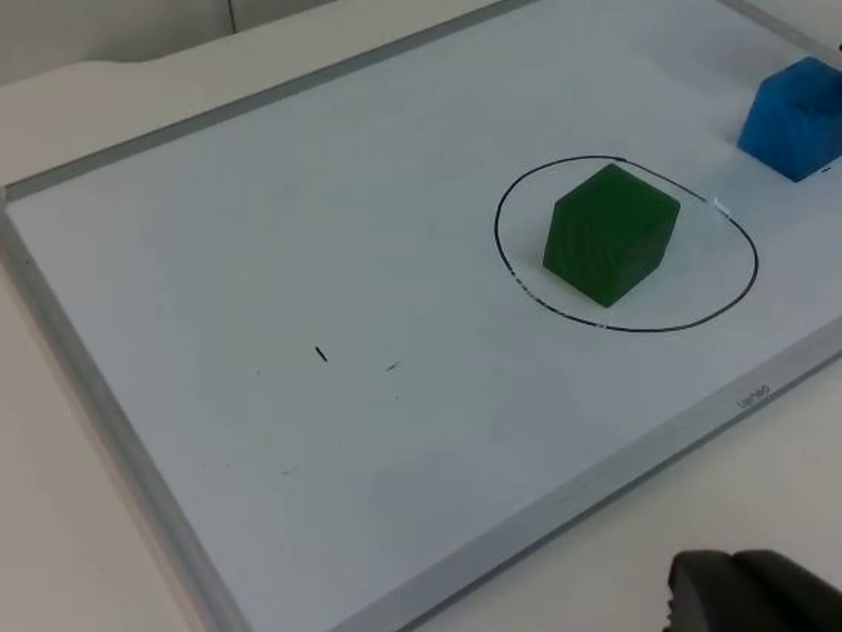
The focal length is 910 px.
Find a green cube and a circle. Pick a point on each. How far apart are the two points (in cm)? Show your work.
Green cube: at (612, 226), depth ≈ 48.4 cm
Circle: at (709, 270), depth ≈ 53.3 cm
Offset in the image plane ≈ 7.1 cm
Depth offset = 53.3 - 48.4 = 4.9 cm
Distance = √(offset in the image plane² + depth offset²) = √(7.1² + 4.9²) = 8.6 cm
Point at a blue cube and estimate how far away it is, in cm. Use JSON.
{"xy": [793, 125], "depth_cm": 56.3}
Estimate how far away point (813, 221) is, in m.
0.559
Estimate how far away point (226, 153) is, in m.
0.614
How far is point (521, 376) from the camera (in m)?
0.485
